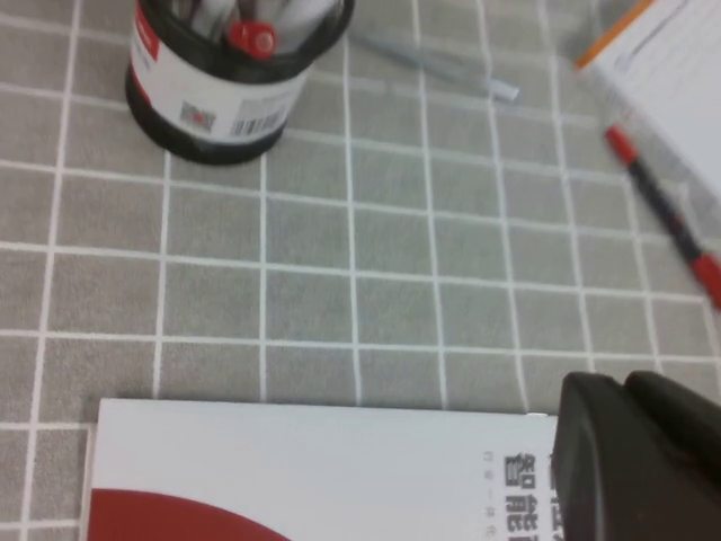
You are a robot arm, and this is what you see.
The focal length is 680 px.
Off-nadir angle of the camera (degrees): 28
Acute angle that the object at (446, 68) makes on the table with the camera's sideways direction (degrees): 10
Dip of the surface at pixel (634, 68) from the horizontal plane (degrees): 1
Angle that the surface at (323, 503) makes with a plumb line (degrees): 89
